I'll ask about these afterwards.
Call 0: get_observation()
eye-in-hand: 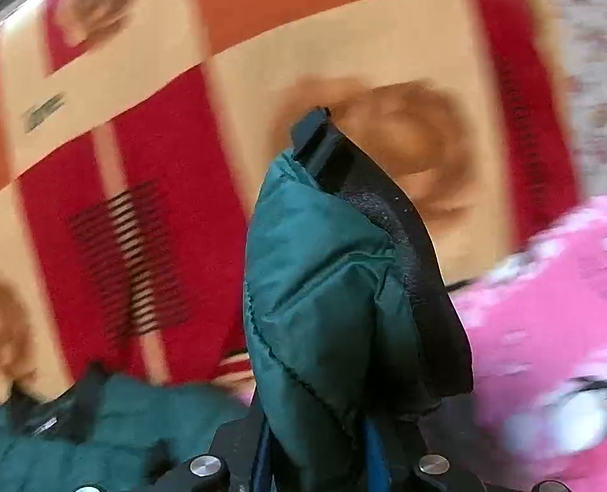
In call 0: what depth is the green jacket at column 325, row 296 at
94 millimeters
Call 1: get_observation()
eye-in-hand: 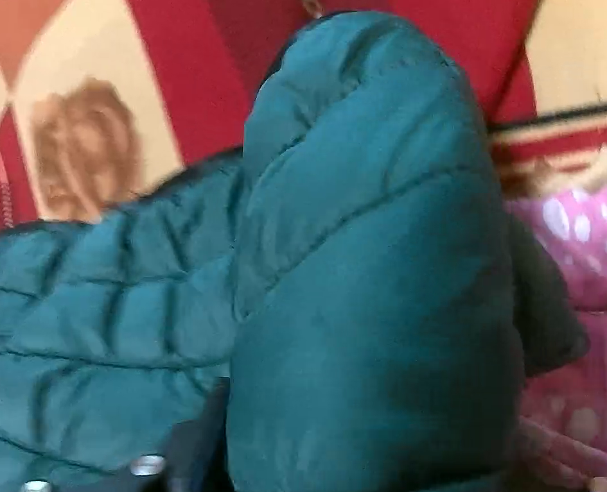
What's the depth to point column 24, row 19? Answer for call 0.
331 millimeters
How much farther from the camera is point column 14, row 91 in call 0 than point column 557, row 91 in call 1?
185 millimeters
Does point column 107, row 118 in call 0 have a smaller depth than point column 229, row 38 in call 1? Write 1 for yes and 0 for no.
0
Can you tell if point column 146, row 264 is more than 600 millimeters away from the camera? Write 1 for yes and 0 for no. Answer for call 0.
0
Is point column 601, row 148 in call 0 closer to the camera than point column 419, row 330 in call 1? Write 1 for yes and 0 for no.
0
